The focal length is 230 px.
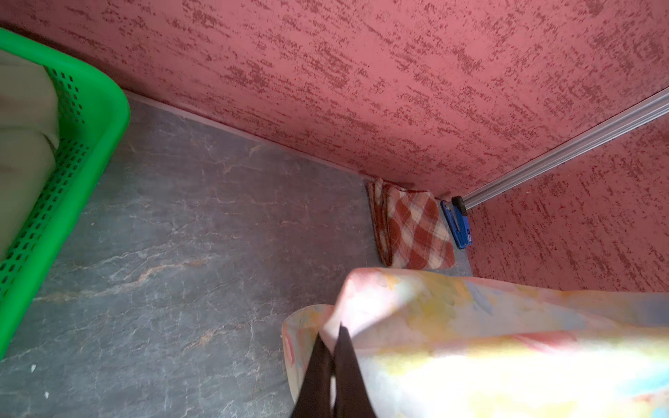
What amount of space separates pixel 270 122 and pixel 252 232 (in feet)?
0.742

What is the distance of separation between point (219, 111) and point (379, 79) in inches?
12.57

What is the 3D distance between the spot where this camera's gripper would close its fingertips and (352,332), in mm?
27

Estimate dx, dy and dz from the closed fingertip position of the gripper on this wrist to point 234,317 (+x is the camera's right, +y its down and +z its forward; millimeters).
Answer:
(-145, 103, 258)

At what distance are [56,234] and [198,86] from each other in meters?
0.308

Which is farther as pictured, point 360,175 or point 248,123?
point 360,175

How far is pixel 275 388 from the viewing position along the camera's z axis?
342mm

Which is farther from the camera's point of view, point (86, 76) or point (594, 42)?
point (594, 42)

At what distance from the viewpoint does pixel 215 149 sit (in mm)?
445

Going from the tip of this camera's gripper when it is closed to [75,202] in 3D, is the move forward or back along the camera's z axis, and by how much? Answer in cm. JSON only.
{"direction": "forward", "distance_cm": 13.9}

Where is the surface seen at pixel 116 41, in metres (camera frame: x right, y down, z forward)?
(-0.326, -0.234, 0.355)

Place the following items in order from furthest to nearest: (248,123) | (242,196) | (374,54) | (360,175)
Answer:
(360,175)
(248,123)
(242,196)
(374,54)

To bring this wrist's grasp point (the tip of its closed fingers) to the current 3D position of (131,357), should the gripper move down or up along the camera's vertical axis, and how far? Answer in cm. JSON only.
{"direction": "down", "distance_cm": 11.6}

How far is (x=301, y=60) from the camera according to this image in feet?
1.274

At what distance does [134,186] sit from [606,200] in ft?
3.169

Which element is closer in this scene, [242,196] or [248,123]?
[242,196]

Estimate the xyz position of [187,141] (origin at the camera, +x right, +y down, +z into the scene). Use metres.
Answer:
(-0.260, -0.111, 0.423)

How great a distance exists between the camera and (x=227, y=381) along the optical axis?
1.039 ft

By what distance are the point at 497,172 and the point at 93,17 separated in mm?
931

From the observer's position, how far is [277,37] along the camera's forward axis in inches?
14.09

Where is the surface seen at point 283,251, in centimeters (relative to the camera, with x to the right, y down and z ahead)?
(-9.0, 7.6, 43.3)

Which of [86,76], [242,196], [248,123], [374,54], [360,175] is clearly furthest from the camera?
[360,175]

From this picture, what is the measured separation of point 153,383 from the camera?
0.922 feet

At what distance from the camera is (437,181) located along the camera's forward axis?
73.4cm

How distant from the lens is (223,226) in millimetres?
396

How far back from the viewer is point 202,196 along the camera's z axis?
399 mm

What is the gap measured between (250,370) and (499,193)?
32.21 inches
